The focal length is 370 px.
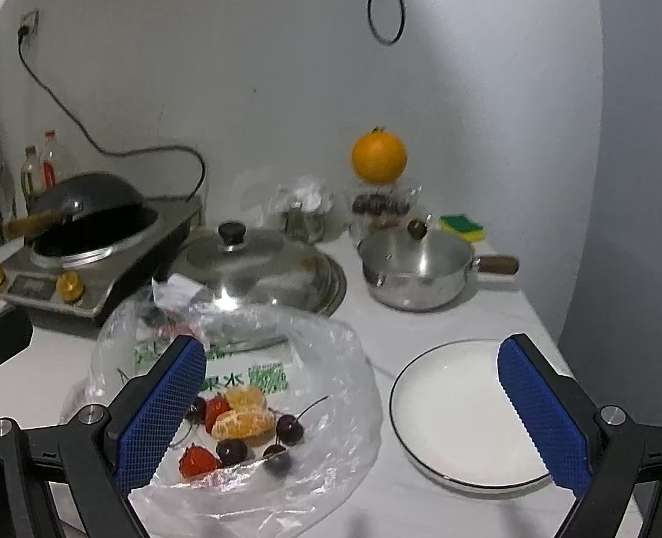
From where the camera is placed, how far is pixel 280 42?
0.639 m

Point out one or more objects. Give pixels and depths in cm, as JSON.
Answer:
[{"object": "white plate", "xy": [452, 420], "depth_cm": 31.6}]

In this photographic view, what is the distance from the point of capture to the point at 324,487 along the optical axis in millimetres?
263

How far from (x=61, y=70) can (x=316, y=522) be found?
3.637 ft

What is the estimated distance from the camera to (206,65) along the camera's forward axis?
26.52 inches

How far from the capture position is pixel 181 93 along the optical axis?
0.706m

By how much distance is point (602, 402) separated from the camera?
47.4 centimetres

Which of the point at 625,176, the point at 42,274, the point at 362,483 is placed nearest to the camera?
the point at 362,483

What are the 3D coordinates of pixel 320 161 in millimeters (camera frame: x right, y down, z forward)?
(-24, -222, 745)

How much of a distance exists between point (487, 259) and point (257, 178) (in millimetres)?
513

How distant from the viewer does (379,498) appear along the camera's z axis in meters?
0.259

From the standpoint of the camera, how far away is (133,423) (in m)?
0.074

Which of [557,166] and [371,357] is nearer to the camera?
[371,357]

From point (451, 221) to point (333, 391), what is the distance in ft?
1.693

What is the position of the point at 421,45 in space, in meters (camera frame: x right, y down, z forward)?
(0.175, -0.435, 0.614)

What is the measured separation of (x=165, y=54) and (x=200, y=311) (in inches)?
24.38

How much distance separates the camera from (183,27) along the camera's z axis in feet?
2.087

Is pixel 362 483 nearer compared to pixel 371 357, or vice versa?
pixel 362 483
